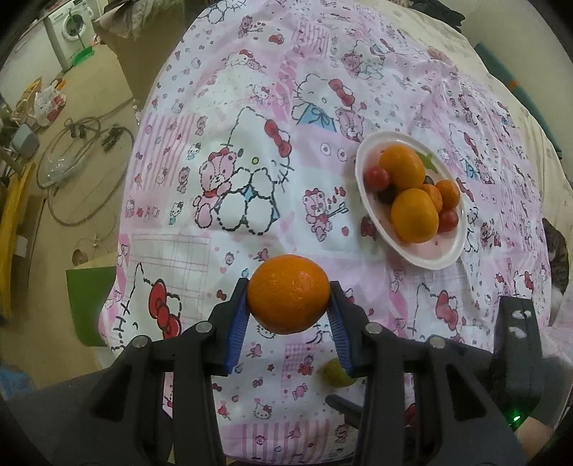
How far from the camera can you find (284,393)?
0.511ft

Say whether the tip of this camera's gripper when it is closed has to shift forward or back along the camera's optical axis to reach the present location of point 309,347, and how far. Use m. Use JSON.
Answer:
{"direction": "forward", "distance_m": 0.044}

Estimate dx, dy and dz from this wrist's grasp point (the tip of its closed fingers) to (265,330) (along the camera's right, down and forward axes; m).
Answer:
(-0.019, 0.048, 0.039)

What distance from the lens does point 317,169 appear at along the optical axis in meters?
0.23

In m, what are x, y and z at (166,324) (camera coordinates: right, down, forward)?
(-0.106, 0.082, 0.158)

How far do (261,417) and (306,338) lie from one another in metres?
0.09

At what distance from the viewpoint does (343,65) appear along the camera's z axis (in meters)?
0.33

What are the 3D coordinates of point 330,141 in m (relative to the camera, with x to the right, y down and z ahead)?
(0.051, -0.105, 0.244)

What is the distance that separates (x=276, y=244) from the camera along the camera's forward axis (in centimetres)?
18.7

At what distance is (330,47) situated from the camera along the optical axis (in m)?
0.33

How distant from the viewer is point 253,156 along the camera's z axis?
7.91 inches

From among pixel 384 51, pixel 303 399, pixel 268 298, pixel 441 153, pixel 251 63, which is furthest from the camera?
pixel 384 51

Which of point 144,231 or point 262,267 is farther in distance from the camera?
point 144,231

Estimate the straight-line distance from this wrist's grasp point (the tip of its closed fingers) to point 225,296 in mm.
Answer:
67

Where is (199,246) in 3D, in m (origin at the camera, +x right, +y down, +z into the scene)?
(-0.075, 0.014, 0.176)

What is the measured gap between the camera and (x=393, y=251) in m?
0.23

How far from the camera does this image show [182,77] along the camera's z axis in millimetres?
225

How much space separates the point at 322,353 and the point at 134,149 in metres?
0.30

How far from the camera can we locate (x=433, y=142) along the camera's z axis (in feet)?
0.99

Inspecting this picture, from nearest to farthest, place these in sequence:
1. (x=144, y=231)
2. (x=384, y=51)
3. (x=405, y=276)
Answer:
(x=144, y=231) → (x=405, y=276) → (x=384, y=51)

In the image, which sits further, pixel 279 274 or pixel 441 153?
pixel 441 153

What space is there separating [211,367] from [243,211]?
13.8 cm

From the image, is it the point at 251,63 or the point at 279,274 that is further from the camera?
the point at 251,63

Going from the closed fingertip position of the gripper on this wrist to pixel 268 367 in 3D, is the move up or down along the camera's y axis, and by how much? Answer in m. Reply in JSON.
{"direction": "down", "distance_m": 0.081}

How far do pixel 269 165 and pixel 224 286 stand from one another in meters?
0.12

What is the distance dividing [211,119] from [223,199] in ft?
0.36

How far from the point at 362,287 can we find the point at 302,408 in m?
0.14
